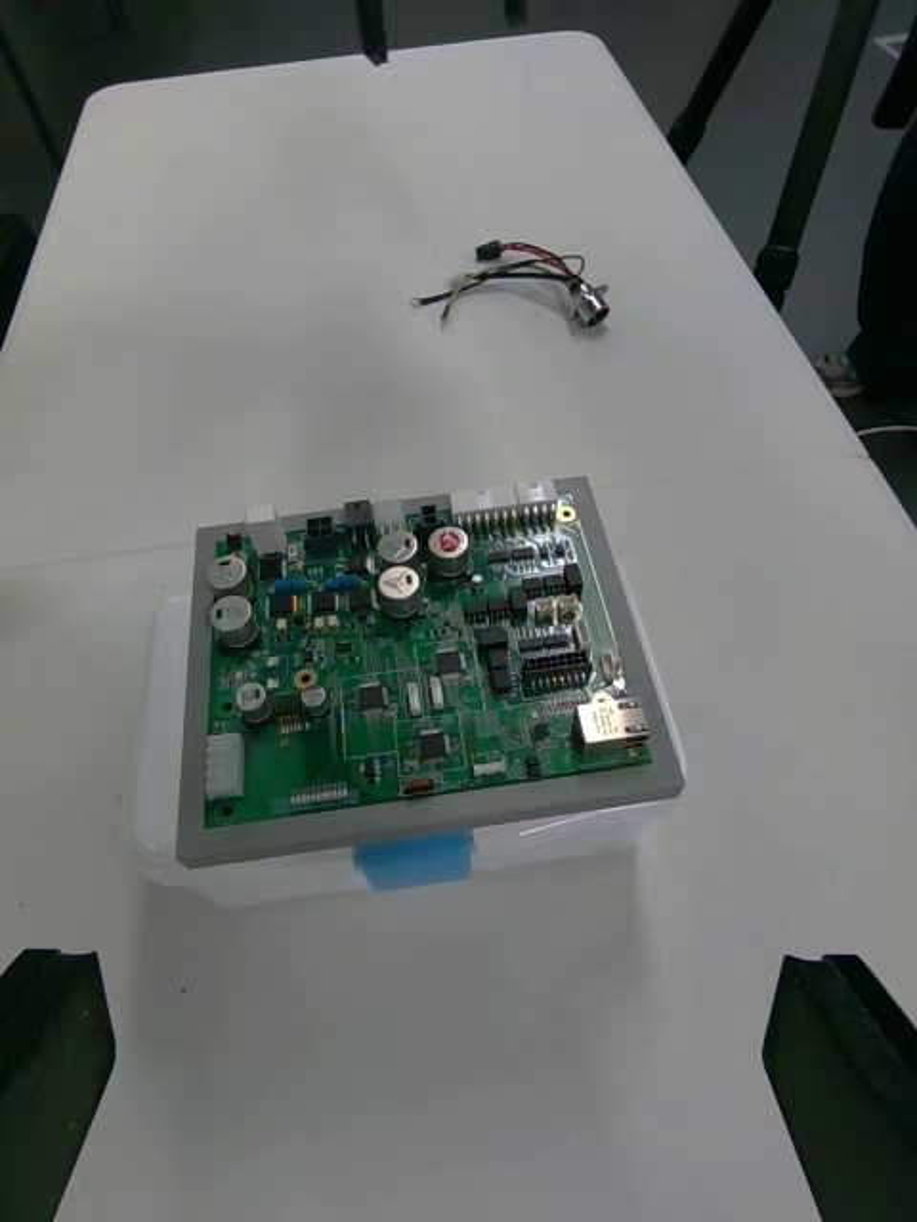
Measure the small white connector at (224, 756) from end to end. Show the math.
Physical size ≈ 2.4 cm
Edge pixels: (224, 734), (224, 797)
Size in the image = 797 − 734 = 63 px
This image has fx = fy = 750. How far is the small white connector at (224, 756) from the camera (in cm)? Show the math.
Distance = focal length × physical size ÷ size in the image = 750 × 2.4 ÷ 63 = 28.6 cm
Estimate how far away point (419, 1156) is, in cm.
33.5
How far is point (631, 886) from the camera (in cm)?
39.6
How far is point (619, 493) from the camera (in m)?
0.554
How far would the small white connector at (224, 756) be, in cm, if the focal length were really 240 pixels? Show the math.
Distance = focal length × physical size ÷ size in the image = 240 × 2.4 ÷ 63 = 9.1 cm
